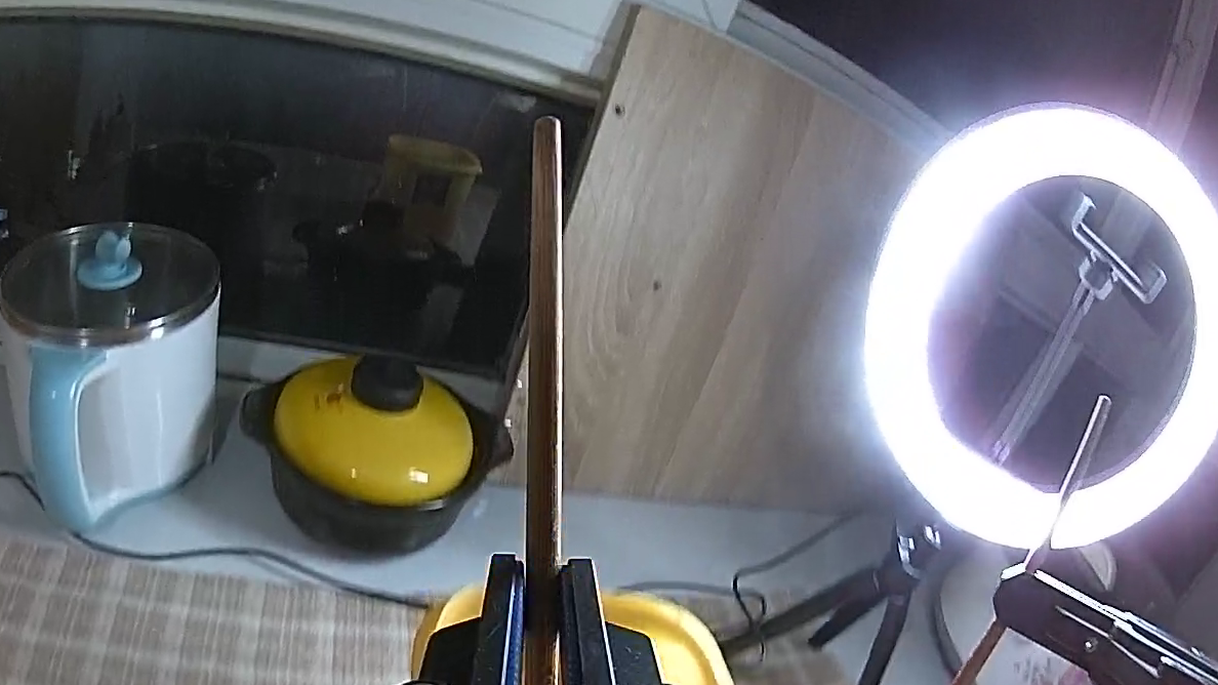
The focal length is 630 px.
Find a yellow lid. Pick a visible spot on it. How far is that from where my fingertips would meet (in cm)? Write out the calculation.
Where the fingertips would meet: pixel (534, 581), depth ~ 13.1 cm
Yellow lid: pixel (406, 450), depth ~ 40.6 cm
Ahead = object depth - fingertip depth = 40.6 - 13.1 = 27.5 cm
Right of the fingertips ~ -8.4 cm
Down from the fingertips ~ -1.3 cm
Distance = sqrt(ahead**2 + right**2 + down**2) = sqrt(27.5**2 + (-8.4)**2 + (-1.3)**2) = 28.8 cm
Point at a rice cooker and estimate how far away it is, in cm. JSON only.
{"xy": [104, 312], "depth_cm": 31.8}
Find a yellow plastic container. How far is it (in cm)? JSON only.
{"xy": [685, 649], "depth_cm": 29.3}
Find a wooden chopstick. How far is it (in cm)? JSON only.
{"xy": [542, 529], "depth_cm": 11.3}
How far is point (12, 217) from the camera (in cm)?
41.4
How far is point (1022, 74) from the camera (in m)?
0.509
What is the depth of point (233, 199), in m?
0.475
